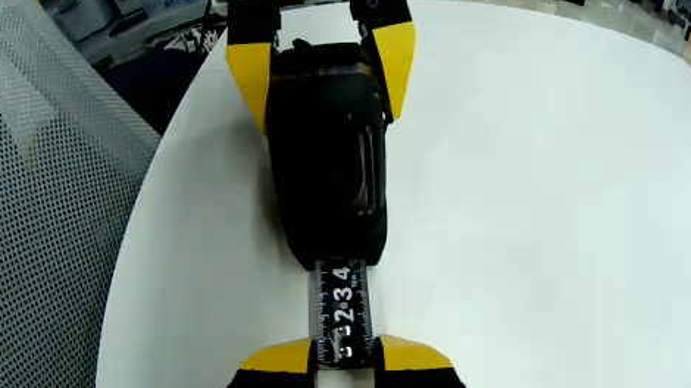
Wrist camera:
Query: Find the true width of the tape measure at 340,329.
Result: 2.5 cm
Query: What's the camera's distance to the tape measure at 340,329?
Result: 11.9 cm
